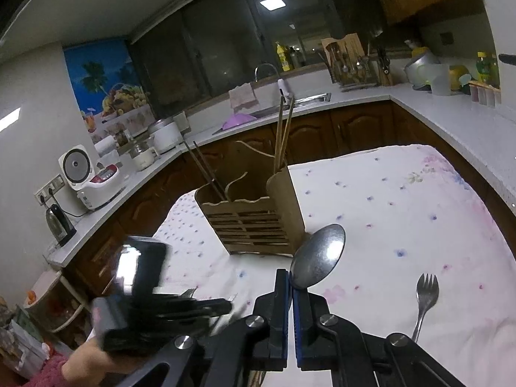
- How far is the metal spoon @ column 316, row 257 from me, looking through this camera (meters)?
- That's 0.111 meters.
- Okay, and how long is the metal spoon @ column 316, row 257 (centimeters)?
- Maybe 3.8 centimeters.
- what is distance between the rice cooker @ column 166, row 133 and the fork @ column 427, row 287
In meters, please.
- Close to 1.946 meters.
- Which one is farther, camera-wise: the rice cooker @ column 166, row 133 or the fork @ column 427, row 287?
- The rice cooker is the farther one.
